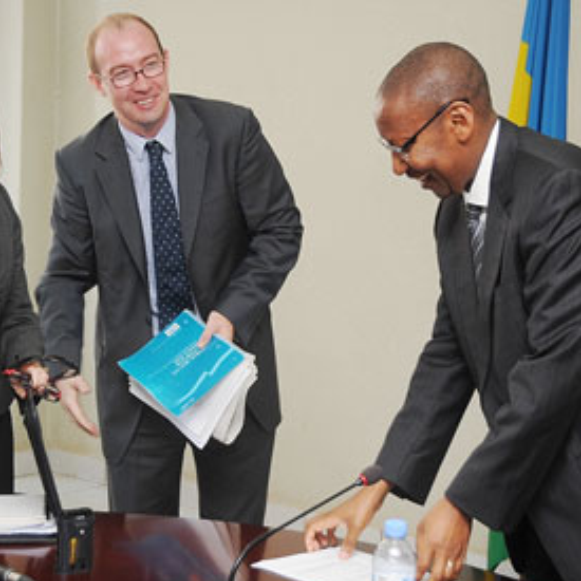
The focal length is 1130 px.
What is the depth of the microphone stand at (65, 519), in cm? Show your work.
Edge pixels: (28, 374), (80, 574)
Physical size ≈ 34.6 cm
Size in the image = sqrt((80 - 28)^2 + (574 - 374)^2) = 207 px
Distance = focal length * physical size / size in the image = 1130 * 34.6 / 207 = 188.9 cm
